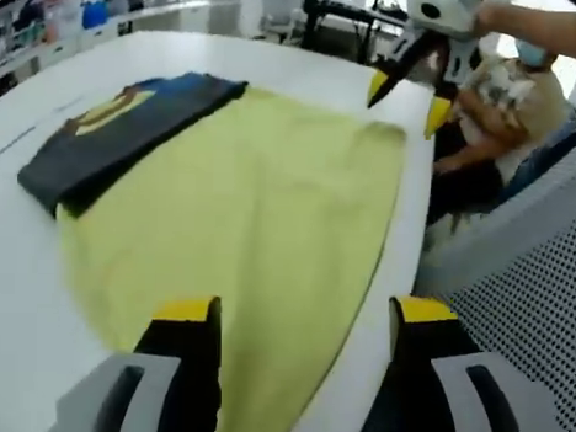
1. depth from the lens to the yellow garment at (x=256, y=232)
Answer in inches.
7.5 in
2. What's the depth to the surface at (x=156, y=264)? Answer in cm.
16.3 cm
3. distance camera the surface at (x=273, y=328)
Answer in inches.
5.7 in
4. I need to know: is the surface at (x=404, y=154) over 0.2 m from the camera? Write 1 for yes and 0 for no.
1
